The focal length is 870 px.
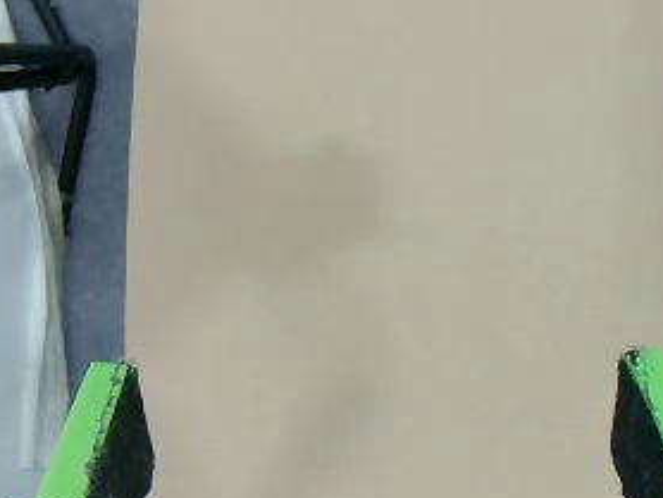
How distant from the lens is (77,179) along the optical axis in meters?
1.208

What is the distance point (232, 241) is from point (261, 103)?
55 millimetres

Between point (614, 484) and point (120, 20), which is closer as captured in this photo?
point (614, 484)

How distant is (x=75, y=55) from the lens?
1.014 metres

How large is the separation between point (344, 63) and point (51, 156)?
953 millimetres

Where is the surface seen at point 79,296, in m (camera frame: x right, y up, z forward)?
(-0.374, -0.076, 1.254)

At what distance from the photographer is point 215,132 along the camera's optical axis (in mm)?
328

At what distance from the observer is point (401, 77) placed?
1.057ft

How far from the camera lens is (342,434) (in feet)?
1.175

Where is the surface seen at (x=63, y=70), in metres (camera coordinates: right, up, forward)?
(-0.321, 0.204, 0.978)

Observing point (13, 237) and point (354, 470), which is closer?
point (354, 470)

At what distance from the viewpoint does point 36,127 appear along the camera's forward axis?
3.799 ft

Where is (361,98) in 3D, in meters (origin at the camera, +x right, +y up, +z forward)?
(0.011, 0.057, 0.325)

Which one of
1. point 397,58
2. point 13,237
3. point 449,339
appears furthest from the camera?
point 13,237

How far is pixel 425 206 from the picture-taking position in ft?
1.097

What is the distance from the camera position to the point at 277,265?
341 millimetres

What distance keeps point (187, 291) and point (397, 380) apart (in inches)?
3.61

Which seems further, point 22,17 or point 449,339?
point 22,17

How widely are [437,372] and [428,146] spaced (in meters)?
0.093

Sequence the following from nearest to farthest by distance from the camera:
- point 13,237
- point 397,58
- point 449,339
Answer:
point 397,58 → point 449,339 → point 13,237

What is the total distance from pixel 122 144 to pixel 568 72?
96.0 centimetres

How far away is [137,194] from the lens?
13.24 inches

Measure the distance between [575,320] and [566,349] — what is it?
0.013 meters
